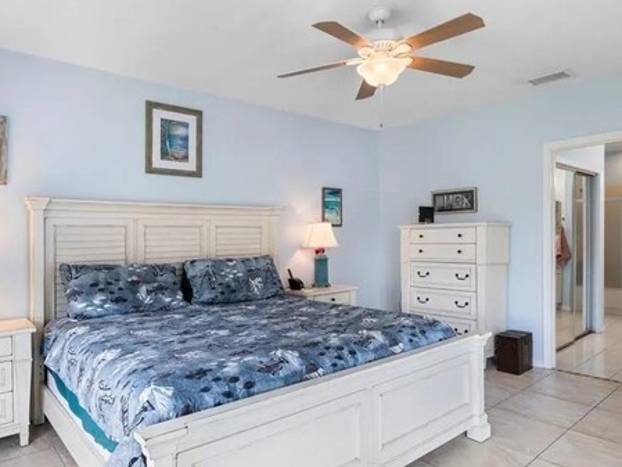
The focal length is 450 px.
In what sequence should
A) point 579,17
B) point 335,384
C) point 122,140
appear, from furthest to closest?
point 122,140, point 579,17, point 335,384

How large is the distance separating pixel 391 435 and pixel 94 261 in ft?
7.83

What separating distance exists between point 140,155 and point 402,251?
109 inches

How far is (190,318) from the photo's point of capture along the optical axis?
2823 millimetres

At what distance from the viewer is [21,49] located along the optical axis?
2.99 metres

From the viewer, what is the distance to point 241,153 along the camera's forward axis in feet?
13.9

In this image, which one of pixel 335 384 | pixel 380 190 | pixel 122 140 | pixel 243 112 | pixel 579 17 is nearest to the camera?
pixel 335 384

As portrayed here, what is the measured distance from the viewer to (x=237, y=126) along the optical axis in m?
4.21

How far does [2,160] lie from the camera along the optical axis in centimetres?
296

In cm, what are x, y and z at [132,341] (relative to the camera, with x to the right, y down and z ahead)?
(-88, 53, 218)

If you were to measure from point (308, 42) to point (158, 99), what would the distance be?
1.46m

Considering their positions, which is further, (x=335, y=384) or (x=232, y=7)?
(x=232, y=7)

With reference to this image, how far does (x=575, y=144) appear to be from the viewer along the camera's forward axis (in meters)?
3.97

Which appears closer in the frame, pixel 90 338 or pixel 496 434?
pixel 90 338

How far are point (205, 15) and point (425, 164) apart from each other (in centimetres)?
319

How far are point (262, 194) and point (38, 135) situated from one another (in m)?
1.97

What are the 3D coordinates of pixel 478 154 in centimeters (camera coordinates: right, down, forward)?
(173, -82, 465)

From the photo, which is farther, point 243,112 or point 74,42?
point 243,112

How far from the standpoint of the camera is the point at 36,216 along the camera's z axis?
2982 mm

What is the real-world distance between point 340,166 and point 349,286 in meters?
1.37

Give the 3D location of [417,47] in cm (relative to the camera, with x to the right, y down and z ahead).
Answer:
(55, -96, 231)

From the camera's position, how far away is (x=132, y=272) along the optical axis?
123 inches

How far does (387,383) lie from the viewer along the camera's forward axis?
2180mm
